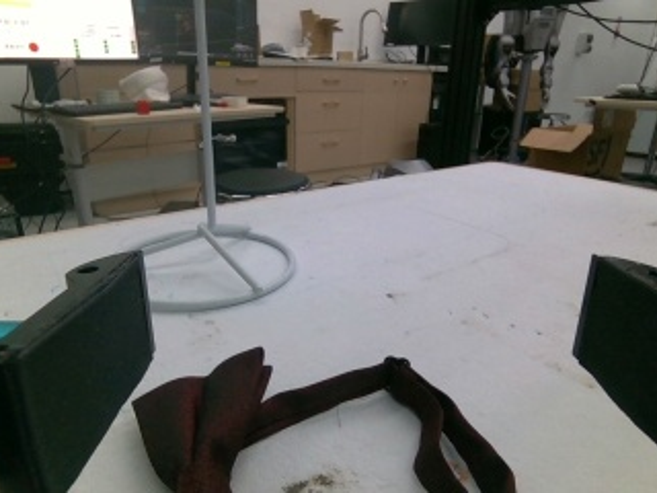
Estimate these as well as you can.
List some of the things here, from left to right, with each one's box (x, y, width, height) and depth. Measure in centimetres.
computer keyboard: [47, 101, 138, 16]; 156.8 cm
computer monitor: [133, 0, 126, 66]; 178.6 cm
wooden drawer cabinet: [209, 68, 87, 31]; 295.0 cm
black stool: [216, 168, 94, 33]; 137.5 cm
wooden drawer cabinet: [296, 129, 63, 44]; 341.8 cm
wooden drawer cabinet: [296, 68, 67, 24]; 312.8 cm
wooden drawer cabinet: [296, 92, 65, 42]; 324.4 cm
cardboard box: [300, 10, 41, 48]; 334.1 cm
wooden drawer cabinet: [361, 72, 70, 92]; 357.0 cm
cardboard box: [521, 109, 115, 72]; 235.6 cm

